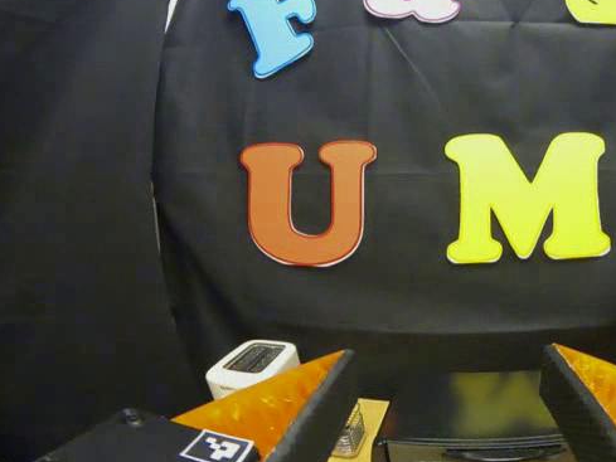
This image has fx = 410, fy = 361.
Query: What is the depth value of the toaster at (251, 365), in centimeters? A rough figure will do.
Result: 69 cm
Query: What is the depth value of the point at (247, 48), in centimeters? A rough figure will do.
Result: 89 cm
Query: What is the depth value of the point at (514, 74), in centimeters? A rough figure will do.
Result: 67 cm
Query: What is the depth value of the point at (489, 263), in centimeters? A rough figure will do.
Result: 71 cm
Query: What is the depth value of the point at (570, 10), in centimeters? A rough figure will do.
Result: 60 cm
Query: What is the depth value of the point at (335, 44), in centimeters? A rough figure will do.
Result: 80 cm
